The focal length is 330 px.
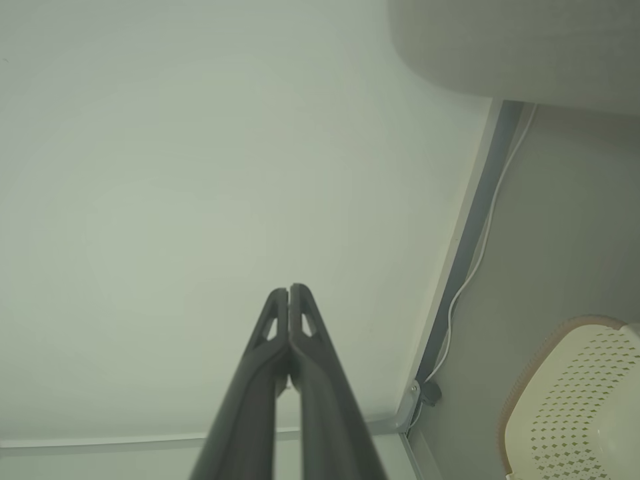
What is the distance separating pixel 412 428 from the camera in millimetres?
1038

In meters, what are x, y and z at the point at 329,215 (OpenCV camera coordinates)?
(0.016, -0.051, 0.703)

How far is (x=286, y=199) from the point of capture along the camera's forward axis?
66.7 cm

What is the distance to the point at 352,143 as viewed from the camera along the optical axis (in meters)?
0.648

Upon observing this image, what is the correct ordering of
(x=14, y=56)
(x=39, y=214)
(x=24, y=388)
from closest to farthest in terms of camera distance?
(x=14, y=56) < (x=39, y=214) < (x=24, y=388)

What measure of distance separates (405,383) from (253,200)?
0.728 m

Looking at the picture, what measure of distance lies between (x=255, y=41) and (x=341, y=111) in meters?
0.181

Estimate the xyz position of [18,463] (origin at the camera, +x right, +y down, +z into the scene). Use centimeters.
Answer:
(-85.6, 63.5, 77.5)

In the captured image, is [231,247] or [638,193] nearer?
[638,193]

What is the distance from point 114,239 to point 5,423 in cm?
70.2

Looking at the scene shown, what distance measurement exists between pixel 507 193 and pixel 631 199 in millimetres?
242

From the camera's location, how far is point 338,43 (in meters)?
0.570

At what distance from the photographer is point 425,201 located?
2.409 feet

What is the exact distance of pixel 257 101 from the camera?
1.900 feet

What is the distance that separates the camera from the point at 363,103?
0.621 metres

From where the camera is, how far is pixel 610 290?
499mm

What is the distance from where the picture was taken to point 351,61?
586mm

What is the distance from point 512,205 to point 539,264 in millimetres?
132

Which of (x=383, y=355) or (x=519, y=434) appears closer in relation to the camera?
(x=519, y=434)

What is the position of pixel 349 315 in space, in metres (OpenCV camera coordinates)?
(0.071, 0.191, 0.834)

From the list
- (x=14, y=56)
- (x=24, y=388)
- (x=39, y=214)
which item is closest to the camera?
(x=14, y=56)

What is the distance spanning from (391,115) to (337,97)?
0.107 m

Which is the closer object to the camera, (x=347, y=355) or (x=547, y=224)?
(x=547, y=224)
